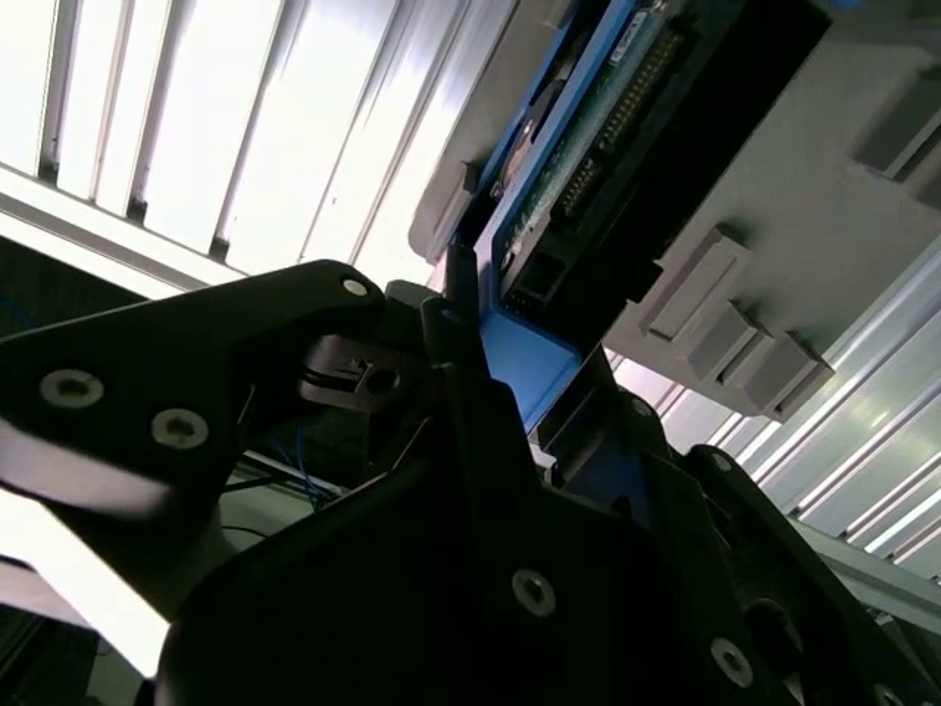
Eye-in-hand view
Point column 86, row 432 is twenty-one centimetres above the table.
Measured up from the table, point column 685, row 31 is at fifteen centimetres.
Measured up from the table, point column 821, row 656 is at twenty centimetres.
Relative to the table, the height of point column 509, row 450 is nineteen centimetres.
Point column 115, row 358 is twenty centimetres above the table.
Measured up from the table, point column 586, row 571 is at twenty centimetres.
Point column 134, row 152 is zero centimetres above the table.
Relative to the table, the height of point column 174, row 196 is zero centimetres.
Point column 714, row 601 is twenty-one centimetres above the table.
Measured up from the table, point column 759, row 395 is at two centimetres.
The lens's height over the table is twenty-five centimetres.
